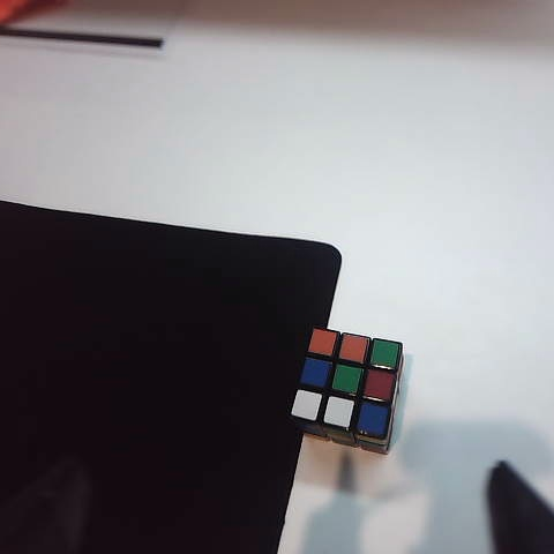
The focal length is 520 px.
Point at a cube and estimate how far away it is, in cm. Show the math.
Location: (351, 372)
Edge pixels: (299, 381), (395, 398)
Size in pixels = √((395 - 299)² + (398 - 381)²) = 97 px
Physical size ≈ 5.7 cm
Depth = focal length · physical size / size in pixels = 520 · 5.7 / 97 = 30.6 cm
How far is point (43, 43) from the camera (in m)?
0.58
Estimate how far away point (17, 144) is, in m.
0.50
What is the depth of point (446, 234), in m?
0.41
